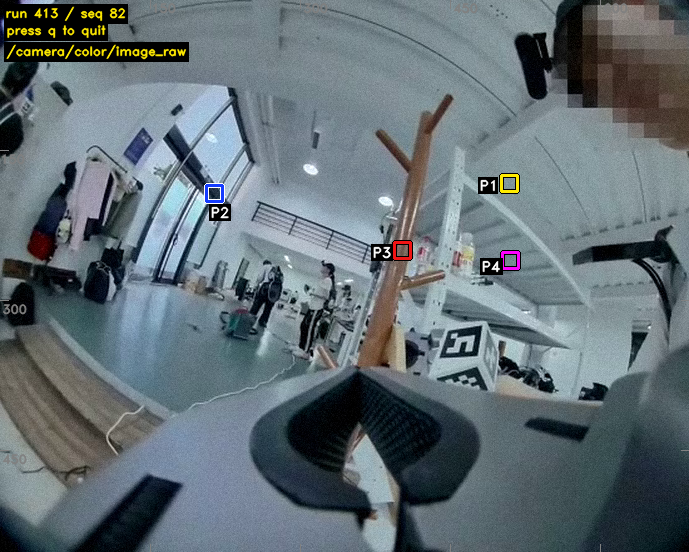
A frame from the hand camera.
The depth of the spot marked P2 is 360.8 cm.
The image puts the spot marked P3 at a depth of 25.5 cm.
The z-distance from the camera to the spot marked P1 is 136.5 cm.
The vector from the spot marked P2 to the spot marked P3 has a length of 482.0 cm.
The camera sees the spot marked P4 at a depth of 96.2 cm.
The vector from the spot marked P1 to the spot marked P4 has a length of 105.7 cm.
